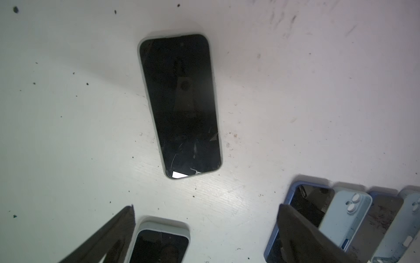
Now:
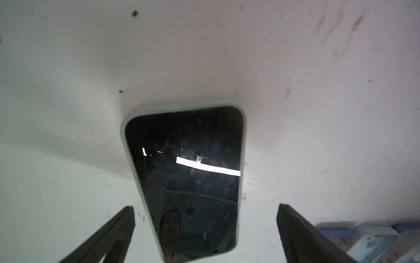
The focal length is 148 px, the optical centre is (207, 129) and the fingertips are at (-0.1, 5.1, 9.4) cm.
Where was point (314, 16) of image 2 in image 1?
[268, 13]
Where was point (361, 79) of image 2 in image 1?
[303, 52]
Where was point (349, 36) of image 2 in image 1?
[290, 25]
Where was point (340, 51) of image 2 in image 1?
[287, 33]
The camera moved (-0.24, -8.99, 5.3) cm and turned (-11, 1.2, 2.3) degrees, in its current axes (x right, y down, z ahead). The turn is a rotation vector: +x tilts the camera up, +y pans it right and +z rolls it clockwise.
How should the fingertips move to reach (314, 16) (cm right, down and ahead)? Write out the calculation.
Match in image 1: (268, 13)
Lens distortion: small, but non-square pixels can throw off triangulation
Depth by eye ≈ 8.5 cm
Right of the camera ≈ 6.2 cm
Down from the camera ≈ -6.1 cm
From the fingertips = (right, down, depth) - fingertips = (6.2, -6.1, 8.5) - (-0.1, 5.1, 9.4) = (6.3, -11.2, -0.9) cm
Is that point where the fingertips would close? no
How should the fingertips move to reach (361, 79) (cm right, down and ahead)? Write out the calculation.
Match in image 1: (303, 52)
Lens distortion: small, but non-square pixels can throw off triangulation
Depth by eye ≈ 10.6 cm
Right of the camera ≈ 11.1 cm
Down from the camera ≈ -3.4 cm
From the fingertips = (right, down, depth) - fingertips = (11.1, -3.4, 10.6) - (-0.1, 5.1, 9.4) = (11.2, -8.5, 1.2) cm
Is that point where the fingertips would close? no
